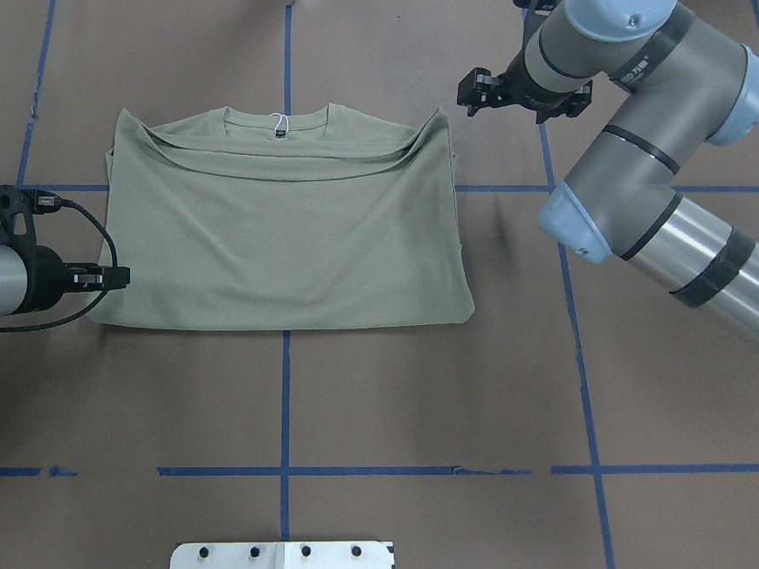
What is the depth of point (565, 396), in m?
0.792
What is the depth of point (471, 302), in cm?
81.2
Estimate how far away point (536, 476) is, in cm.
75.9
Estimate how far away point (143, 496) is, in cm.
74.2
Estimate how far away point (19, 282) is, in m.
0.603
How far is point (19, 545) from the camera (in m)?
0.723
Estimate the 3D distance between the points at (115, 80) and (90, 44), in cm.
7.9
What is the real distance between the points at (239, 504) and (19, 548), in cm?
26.7
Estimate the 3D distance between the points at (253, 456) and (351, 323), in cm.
21.6
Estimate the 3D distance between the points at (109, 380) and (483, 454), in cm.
49.8
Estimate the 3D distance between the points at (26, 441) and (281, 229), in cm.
43.6
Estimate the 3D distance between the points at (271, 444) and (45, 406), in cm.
30.1
